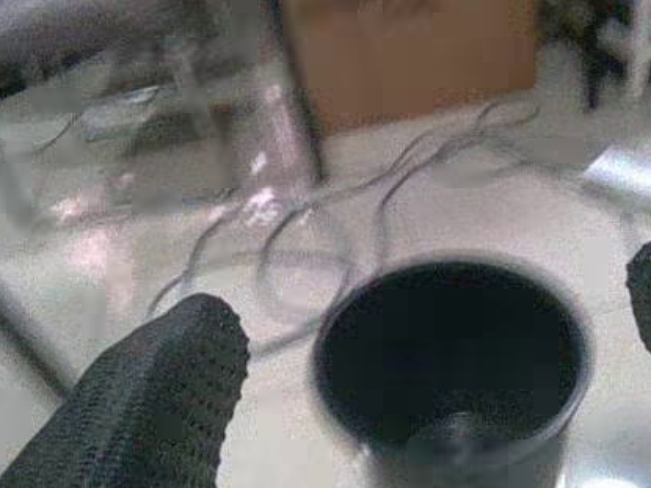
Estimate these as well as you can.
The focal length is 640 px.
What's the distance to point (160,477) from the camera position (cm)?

From the lens, point (160,477) is about 7.3 cm away.

